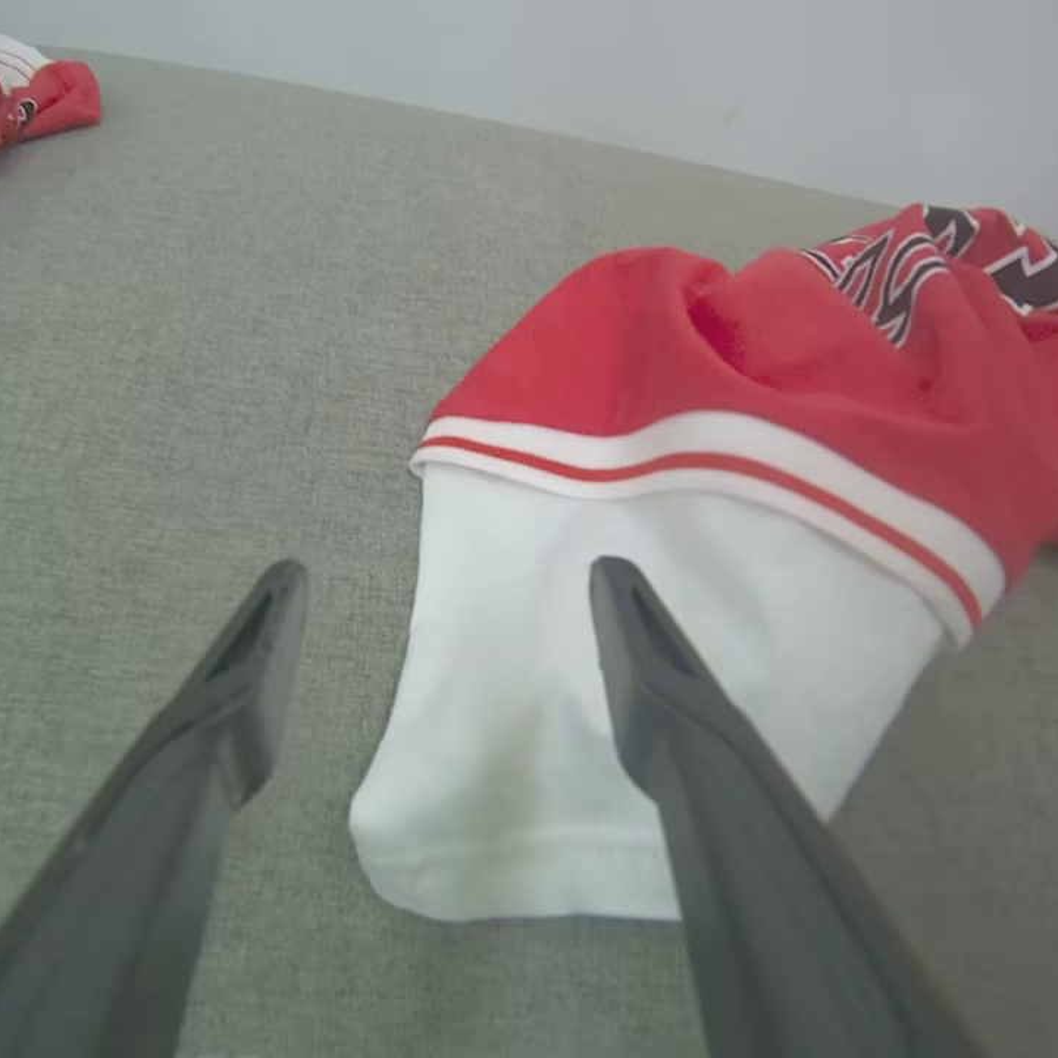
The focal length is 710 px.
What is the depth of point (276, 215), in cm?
26.3
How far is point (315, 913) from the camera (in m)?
0.13
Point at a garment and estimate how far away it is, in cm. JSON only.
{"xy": [816, 428], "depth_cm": 15.0}
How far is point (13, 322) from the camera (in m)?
0.20
